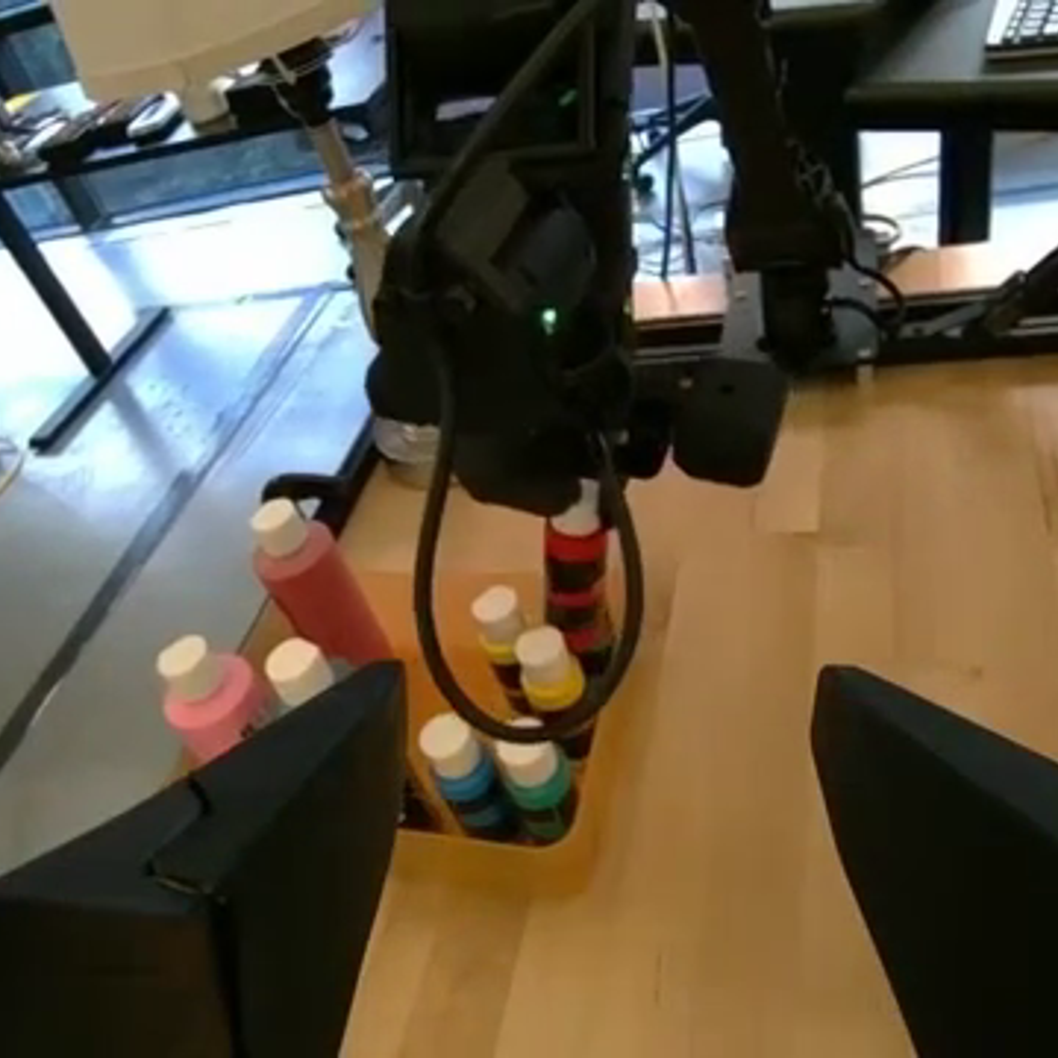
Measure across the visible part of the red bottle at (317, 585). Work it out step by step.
Actual size ≈ 4.5 cm
Opposite edges: (280, 606), (348, 570)
Size in the image = √((348 − 280)² + (606 − 570)²) = 77 px
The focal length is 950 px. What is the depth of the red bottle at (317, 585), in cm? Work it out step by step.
Distance from the camera = focal length × actual size ÷ size in the image = 950 × 4.5 ÷ 77 = 55.5 cm
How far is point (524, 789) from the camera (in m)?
0.474
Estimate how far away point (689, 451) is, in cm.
40.0
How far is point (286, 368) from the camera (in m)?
2.865
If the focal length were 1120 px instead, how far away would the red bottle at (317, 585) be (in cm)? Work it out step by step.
Distance from the camera = focal length × actual size ÷ size in the image = 1120 × 4.5 ÷ 77 = 65.5 cm
